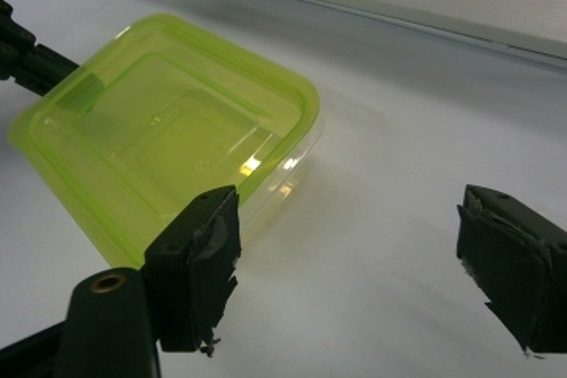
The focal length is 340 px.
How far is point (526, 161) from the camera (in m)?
0.167
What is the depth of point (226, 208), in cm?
8.9
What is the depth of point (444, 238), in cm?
15.9
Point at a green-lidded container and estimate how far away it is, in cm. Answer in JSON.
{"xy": [178, 118], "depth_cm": 20.5}
